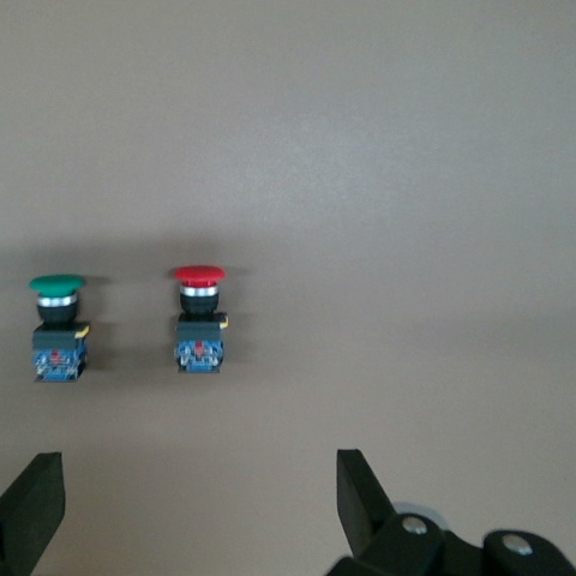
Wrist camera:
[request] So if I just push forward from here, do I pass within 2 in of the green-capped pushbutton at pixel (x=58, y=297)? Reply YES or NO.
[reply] NO.
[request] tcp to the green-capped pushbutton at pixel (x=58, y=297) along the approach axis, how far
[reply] 7.8 in.
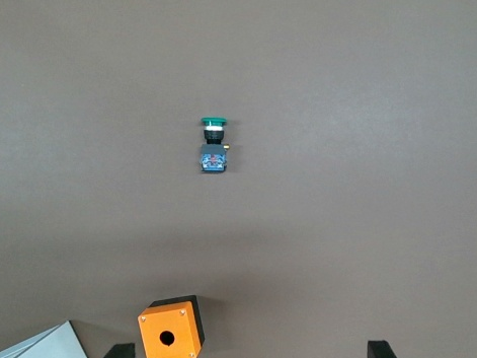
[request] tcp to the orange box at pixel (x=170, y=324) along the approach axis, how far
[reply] 15.2 in.
